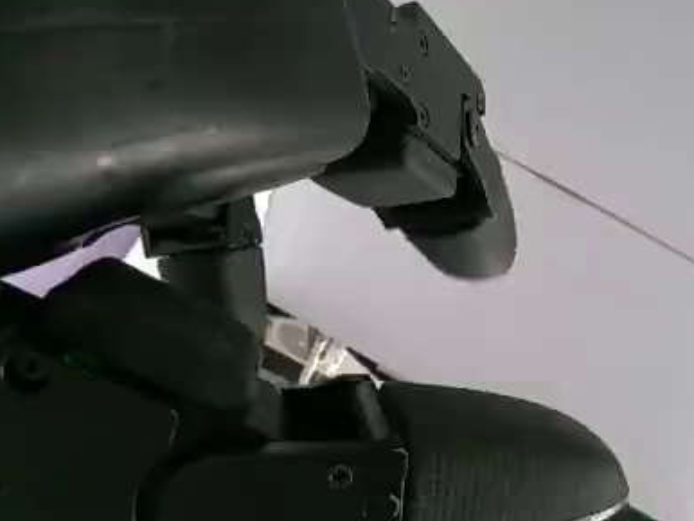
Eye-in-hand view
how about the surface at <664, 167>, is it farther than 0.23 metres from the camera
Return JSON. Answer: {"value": true}
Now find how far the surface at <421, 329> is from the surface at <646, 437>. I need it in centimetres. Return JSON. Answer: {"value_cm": 28.4}
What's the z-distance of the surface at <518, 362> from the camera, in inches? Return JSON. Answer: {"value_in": 30.8}
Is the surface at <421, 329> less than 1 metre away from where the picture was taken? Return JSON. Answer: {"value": true}
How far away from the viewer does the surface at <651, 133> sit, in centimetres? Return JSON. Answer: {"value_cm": 55.1}
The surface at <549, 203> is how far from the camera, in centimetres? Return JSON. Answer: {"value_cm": 63.4}
